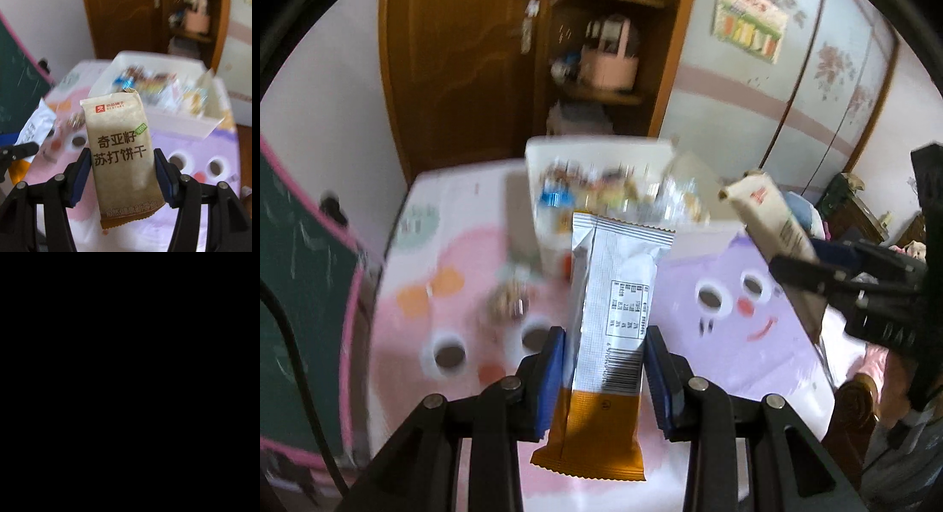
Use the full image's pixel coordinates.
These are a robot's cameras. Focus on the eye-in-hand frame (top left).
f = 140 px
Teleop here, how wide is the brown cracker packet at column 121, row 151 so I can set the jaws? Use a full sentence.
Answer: The brown cracker packet at column 121, row 151 is roughly 0.052m across.
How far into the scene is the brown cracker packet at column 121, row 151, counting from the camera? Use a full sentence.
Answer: The brown cracker packet at column 121, row 151 has a depth from the camera of 0.109m.
